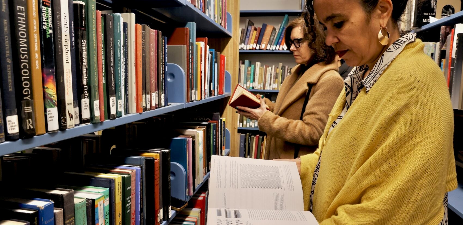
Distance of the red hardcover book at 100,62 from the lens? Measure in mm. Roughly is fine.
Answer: 811mm.
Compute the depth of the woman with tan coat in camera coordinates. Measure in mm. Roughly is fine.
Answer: 1706mm.
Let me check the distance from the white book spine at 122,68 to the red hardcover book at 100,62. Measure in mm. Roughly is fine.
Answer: 93mm.
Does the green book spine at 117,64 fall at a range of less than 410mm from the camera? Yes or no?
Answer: No.
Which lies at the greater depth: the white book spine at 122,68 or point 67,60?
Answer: The white book spine at 122,68.
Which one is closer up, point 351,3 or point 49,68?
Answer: Point 49,68.
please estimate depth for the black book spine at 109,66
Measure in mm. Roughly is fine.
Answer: 845mm.
